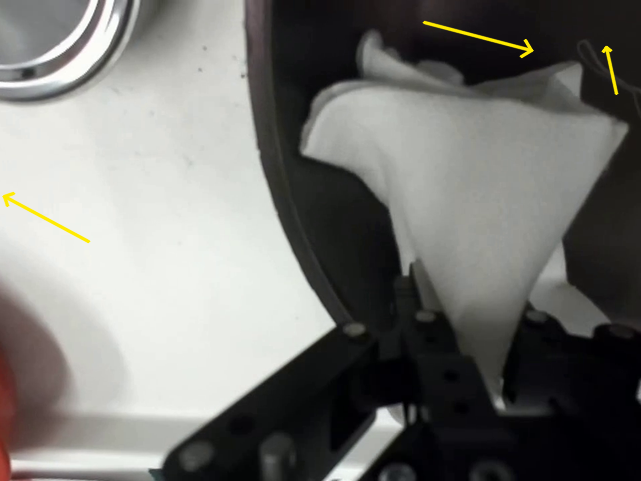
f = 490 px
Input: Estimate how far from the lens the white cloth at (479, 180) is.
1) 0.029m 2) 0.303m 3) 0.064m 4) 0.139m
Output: 4) 0.139m
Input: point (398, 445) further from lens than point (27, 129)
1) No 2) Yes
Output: 1) No
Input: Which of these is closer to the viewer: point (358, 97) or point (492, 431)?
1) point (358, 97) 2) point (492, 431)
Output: 2) point (492, 431)
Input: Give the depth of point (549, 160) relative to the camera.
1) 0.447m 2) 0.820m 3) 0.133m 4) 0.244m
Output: 3) 0.133m
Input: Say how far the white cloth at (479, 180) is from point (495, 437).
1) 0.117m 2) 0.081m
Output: 2) 0.081m
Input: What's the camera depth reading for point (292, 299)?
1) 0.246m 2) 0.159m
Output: 1) 0.246m
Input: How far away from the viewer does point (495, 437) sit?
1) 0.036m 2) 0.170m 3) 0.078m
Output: 3) 0.078m
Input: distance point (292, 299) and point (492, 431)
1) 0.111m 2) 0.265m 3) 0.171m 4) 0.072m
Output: 3) 0.171m
